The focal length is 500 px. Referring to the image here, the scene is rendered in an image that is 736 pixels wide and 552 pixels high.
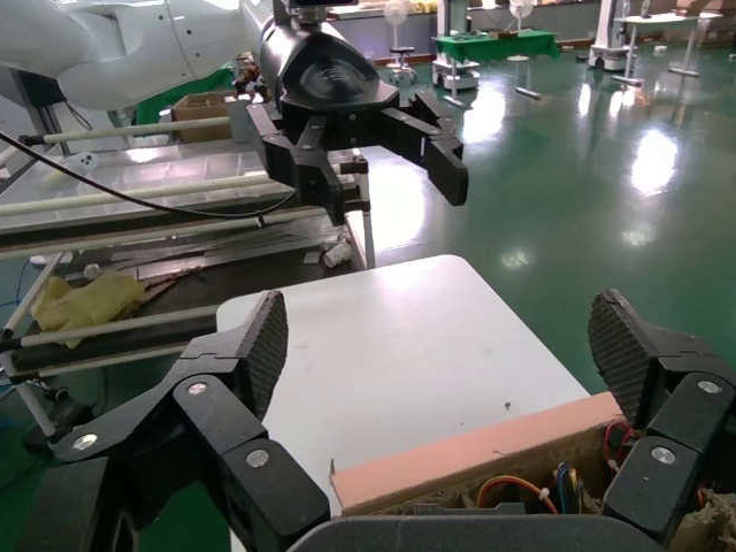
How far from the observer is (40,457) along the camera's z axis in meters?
1.556

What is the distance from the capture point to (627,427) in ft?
1.354

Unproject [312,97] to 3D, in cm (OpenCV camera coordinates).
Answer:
(-3.8, -12.4, 35.2)

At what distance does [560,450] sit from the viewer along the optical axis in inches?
16.35

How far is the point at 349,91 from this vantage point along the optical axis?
0.355m

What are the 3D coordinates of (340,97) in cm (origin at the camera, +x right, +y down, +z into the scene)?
(-1.8, -12.5, 35.3)

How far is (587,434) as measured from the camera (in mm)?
419

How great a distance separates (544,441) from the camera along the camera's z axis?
41.6cm

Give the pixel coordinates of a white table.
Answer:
(395, 332)

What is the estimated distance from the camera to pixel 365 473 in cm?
42.5

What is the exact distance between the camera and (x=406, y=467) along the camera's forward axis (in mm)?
418
